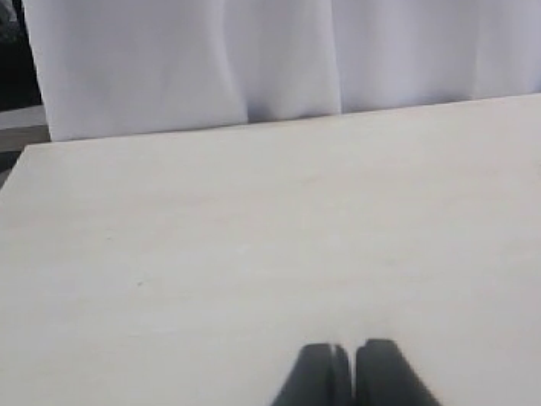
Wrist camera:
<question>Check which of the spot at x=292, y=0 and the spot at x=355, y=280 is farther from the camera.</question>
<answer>The spot at x=292, y=0, it's more distant.</answer>
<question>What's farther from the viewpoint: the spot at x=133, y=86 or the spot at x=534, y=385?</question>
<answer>It's the spot at x=133, y=86.</answer>
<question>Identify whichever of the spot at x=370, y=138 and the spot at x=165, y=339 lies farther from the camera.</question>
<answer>The spot at x=370, y=138, it's more distant.</answer>
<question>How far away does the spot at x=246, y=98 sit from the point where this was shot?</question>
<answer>Depth: 689 mm.</answer>
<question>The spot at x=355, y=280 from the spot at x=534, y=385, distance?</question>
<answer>It's about 135 mm.</answer>
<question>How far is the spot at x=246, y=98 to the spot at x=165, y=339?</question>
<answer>It comes to 305 mm.</answer>
